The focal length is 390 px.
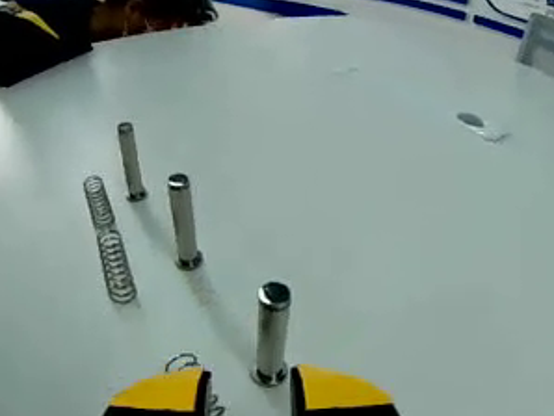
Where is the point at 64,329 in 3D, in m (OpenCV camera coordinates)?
(-0.110, 0.066, 0.177)

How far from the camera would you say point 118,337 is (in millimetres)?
179

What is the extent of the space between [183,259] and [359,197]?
14.1 centimetres

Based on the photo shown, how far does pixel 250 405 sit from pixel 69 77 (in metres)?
0.57

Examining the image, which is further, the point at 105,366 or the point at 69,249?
the point at 69,249

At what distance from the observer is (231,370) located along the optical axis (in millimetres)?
170

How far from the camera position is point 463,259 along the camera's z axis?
0.781 feet

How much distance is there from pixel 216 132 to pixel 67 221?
0.17m

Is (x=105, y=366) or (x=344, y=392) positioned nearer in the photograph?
(x=344, y=392)

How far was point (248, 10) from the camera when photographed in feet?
11.96

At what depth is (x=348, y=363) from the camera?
176 mm

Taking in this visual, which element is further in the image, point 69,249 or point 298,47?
point 298,47

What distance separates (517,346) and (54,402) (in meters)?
0.24

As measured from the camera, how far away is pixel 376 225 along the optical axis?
265mm

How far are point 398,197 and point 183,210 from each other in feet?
0.56

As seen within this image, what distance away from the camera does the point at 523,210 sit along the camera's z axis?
285 millimetres

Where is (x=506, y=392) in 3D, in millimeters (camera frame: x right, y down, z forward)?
(116, 94, 156)

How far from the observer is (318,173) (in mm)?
317

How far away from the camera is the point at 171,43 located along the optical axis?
70.3 cm

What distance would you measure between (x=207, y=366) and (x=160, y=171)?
0.18 metres

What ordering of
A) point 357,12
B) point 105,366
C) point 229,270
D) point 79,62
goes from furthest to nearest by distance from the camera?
point 357,12 > point 79,62 > point 229,270 > point 105,366

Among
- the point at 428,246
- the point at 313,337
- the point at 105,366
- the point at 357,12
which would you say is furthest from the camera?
the point at 357,12

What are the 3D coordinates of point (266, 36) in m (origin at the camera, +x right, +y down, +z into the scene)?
(-0.018, -0.361, 0.770)
